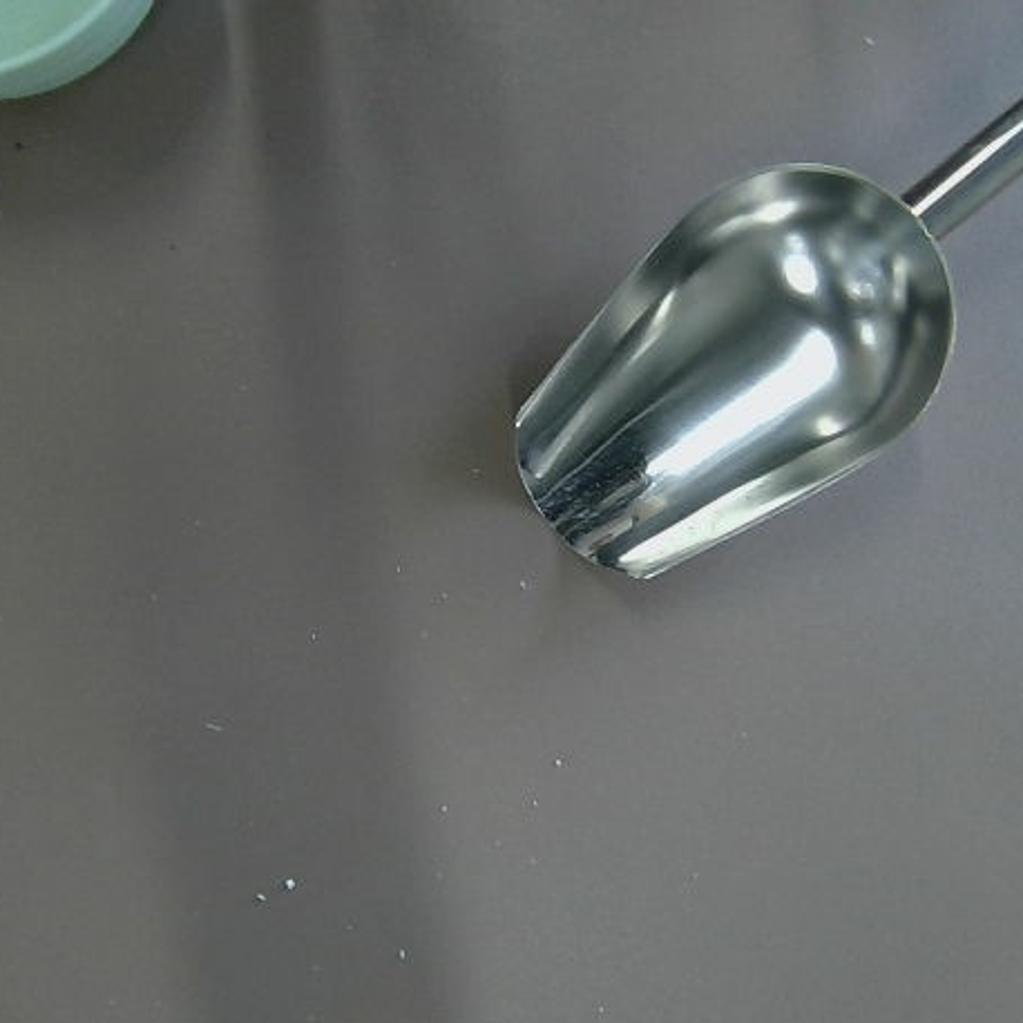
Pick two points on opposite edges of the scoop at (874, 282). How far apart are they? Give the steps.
Real size ≈ 7.9 cm
Edges: (764, 172), (946, 354)
Size in the image = sqrt((946 - 764)^2 + (354 - 172)^2) = 257 px
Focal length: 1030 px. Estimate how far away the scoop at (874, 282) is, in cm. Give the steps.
Depth = focal length * real size / size in the image = 1030 * 7.9 / 257 = 31.7 cm
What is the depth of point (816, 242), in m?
0.327
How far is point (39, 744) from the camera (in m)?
0.359
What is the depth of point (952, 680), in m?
0.355
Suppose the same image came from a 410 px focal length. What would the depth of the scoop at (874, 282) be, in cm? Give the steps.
Depth = focal length * real size / size in the image = 410 * 7.9 / 257 = 12.6 cm
